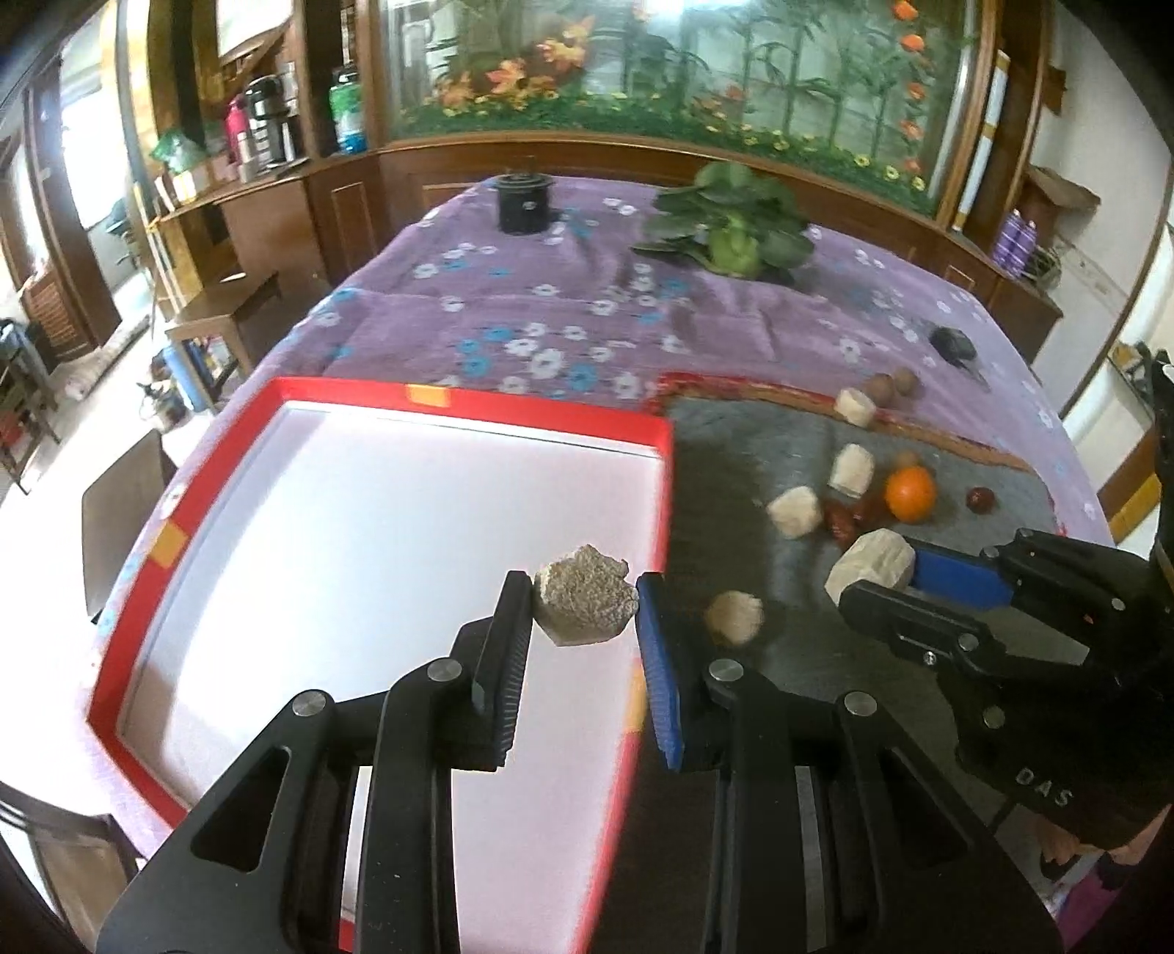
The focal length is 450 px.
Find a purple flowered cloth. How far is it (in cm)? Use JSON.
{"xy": [588, 323], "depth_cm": 33.6}
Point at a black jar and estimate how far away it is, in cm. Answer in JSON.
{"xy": [523, 202], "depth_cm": 42.1}
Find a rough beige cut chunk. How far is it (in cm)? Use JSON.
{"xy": [584, 602], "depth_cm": 11.1}
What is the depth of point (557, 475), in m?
0.234
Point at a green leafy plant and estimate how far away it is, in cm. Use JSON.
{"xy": [734, 235], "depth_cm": 36.4}
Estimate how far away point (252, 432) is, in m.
0.239
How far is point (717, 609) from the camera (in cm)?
18.2
